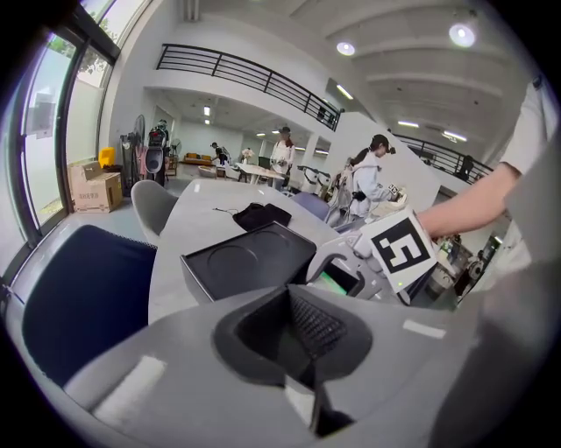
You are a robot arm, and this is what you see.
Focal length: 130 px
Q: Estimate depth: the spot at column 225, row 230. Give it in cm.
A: 38.9 cm.
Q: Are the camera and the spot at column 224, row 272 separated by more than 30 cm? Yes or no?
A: No
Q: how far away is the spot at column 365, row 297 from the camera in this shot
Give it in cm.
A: The camera is 16.6 cm from the spot at column 365, row 297.
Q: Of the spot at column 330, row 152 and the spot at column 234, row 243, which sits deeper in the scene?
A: That would be the spot at column 330, row 152.
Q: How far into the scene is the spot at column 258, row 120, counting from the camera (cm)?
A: Around 367.4 cm.
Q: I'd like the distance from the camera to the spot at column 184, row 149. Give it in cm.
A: It's about 409.2 cm away.
